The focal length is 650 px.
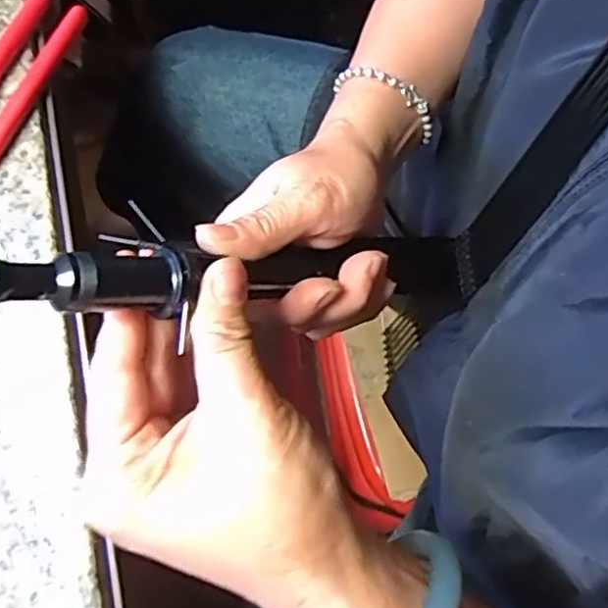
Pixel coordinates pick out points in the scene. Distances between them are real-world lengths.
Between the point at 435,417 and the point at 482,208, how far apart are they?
0.415ft

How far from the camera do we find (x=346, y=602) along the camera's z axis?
0.699 ft

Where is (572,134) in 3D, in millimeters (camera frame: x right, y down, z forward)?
(112, -73, 265)

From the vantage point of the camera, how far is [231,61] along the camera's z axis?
0.488 metres

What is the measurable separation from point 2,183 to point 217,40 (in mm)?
247

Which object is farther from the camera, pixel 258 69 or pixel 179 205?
pixel 179 205

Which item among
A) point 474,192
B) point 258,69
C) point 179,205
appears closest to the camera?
point 474,192

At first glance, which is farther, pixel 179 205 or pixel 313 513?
pixel 179 205

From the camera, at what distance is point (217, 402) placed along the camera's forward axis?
0.212m

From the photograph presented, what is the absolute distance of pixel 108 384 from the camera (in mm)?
213

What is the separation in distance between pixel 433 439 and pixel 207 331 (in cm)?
21.6

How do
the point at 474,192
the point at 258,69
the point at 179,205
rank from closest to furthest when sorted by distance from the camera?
the point at 474,192 → the point at 258,69 → the point at 179,205

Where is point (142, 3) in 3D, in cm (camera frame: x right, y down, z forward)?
(-32.5, -60.8, 120.6)

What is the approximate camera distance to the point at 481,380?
0.880ft

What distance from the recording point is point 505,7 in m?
0.310

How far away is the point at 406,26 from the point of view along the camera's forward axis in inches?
13.06

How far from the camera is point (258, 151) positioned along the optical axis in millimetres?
498

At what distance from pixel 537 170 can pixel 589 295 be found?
9.0cm

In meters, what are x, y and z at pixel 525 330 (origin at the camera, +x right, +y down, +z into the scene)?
(0.082, 0.007, 0.249)

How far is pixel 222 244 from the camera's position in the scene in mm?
242

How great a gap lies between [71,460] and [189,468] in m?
0.123

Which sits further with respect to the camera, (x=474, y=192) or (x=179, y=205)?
(x=179, y=205)

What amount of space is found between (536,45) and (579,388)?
14.5 centimetres
